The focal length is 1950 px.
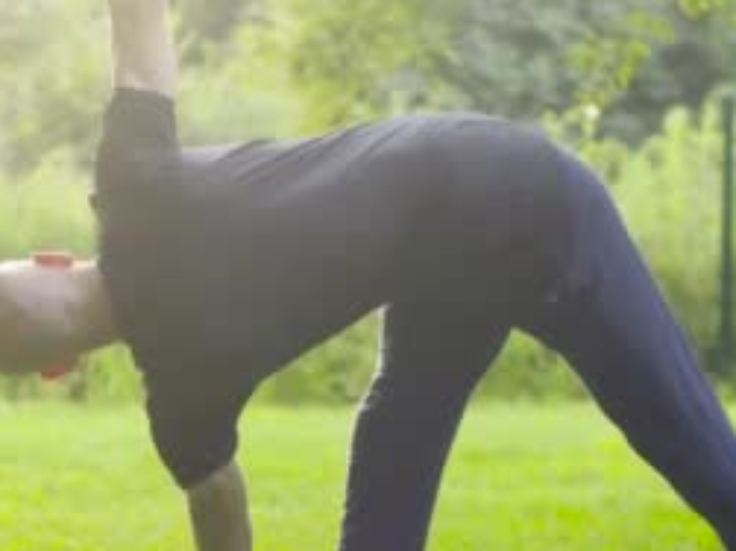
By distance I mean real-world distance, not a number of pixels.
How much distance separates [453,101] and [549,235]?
2323cm

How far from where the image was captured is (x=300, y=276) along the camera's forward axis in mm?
3679

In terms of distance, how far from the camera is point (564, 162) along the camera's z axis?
387 centimetres

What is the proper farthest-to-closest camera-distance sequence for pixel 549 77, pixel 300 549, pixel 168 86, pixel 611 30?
pixel 549 77 → pixel 611 30 → pixel 300 549 → pixel 168 86

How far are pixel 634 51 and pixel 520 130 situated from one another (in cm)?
613

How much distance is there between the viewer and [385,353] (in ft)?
13.6

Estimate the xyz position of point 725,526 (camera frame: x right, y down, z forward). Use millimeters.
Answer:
(727, 510, 3977)

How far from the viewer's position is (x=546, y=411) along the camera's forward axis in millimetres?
16514

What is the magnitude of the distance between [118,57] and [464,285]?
81cm

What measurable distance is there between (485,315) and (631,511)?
5626 millimetres

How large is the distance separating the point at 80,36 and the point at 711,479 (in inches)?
1036

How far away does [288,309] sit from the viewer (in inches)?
146

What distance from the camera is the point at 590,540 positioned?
8.24 m

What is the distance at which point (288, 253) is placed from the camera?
366 cm

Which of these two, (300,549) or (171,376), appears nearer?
(171,376)

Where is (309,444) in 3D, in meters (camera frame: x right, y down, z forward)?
(-0.40, 1.15, 13.26)

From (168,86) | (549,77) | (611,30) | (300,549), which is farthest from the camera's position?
(549,77)

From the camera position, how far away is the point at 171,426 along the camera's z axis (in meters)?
3.72

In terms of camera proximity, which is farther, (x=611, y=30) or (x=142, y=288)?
(x=611, y=30)

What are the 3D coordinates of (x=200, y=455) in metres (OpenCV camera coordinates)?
(-0.32, 0.35, 3.74)

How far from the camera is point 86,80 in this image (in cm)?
2734

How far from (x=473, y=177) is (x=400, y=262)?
22cm

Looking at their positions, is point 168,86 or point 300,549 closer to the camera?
point 168,86
